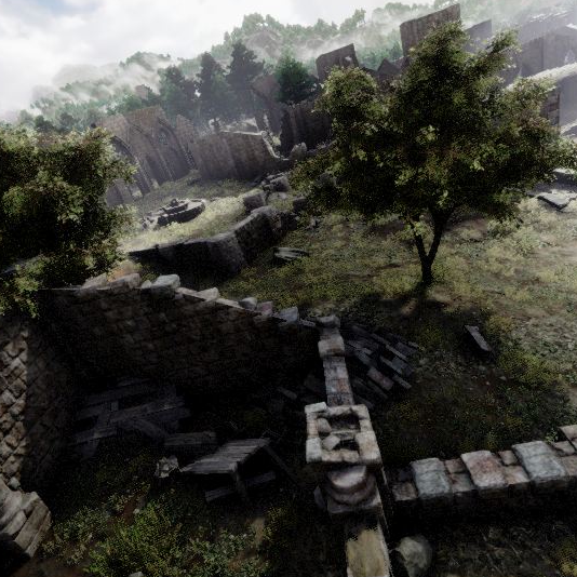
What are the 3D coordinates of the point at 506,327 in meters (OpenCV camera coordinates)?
(7.79, 1.40, 12.64)

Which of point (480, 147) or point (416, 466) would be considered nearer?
point (416, 466)

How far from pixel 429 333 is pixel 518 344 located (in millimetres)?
2796

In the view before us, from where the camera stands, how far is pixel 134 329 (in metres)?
11.6

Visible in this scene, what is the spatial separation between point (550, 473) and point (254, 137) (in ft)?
127

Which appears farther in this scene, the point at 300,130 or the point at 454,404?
the point at 300,130

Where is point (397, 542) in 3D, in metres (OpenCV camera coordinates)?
(2.30, 5.42, 7.54)

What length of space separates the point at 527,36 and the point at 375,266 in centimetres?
6612

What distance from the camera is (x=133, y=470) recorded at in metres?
10.4

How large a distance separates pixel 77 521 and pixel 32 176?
40.1 feet

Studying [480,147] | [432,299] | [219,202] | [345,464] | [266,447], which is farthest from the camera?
[219,202]

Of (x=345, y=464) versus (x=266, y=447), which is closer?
(x=345, y=464)

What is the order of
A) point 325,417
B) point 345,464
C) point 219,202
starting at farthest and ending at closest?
point 219,202 → point 325,417 → point 345,464

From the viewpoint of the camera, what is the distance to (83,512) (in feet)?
31.0

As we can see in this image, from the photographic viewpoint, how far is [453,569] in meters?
7.13

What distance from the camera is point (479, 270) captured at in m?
16.5

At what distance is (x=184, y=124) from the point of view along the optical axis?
49405mm

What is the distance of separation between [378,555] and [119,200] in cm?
4441

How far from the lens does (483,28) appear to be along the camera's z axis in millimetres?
70217

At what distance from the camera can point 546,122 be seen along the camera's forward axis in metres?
11.3

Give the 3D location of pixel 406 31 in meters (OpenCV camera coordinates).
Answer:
(12.67, -27.61, 36.96)

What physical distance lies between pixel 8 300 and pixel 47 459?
4951mm

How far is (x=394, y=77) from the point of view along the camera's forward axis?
128 ft
